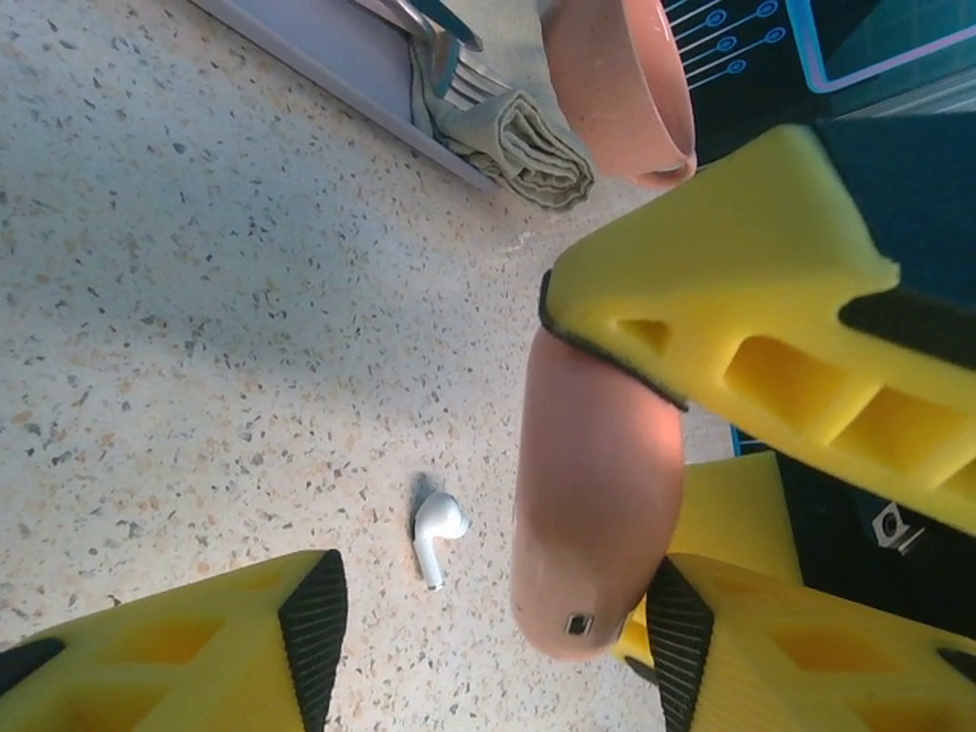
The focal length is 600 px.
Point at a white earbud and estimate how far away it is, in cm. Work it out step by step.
Location: (438, 519)
Edge pixels: (420, 568), (453, 497)
Apparent size = √((453 − 420)² + (568 − 497)²) = 78 px
Real size ≈ 2.7 cm
Depth = focal length × real size ÷ apparent size = 600 × 2.7 ÷ 78 = 20.8 cm
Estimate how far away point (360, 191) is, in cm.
22.3
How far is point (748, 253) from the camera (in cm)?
6.2
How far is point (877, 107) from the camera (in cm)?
63.8
